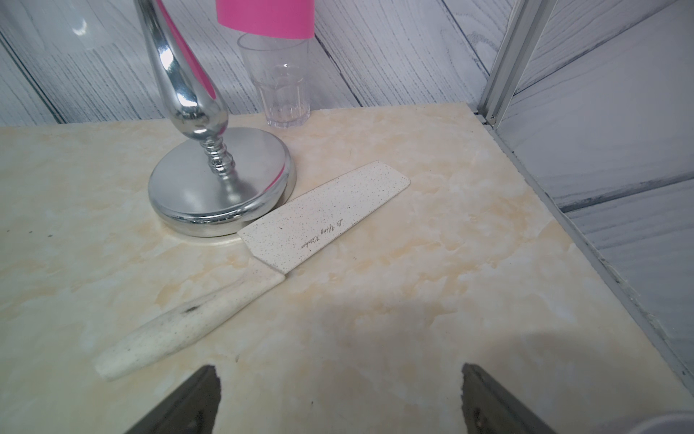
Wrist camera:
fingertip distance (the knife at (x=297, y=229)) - 140 millimetres
